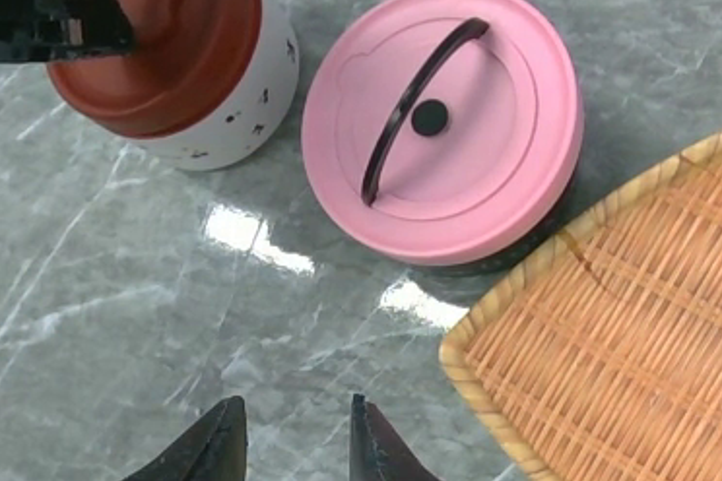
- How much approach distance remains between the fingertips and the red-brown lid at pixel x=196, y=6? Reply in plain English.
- Around 26.3 centimetres forward.
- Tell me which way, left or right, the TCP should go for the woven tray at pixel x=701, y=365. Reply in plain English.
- I'm going with right.
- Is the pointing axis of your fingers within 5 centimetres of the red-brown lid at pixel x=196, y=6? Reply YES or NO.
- NO
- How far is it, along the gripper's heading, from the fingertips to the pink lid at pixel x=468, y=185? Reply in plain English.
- About 16.9 centimetres, forward only.
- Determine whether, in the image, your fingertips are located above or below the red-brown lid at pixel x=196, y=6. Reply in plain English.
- The fingertips appear below the red-brown lid at pixel x=196, y=6 in the image.
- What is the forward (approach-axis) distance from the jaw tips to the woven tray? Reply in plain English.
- About 12.4 centimetres, forward only.
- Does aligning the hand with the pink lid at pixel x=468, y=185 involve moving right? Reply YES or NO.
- YES
